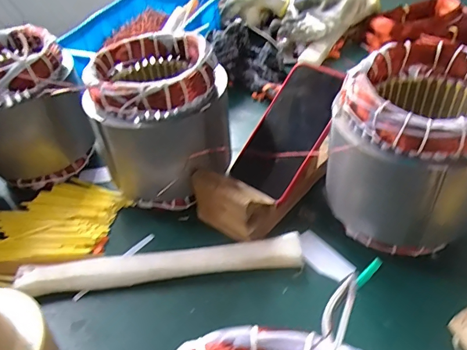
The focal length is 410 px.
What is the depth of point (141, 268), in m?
0.433
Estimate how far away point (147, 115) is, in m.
0.424
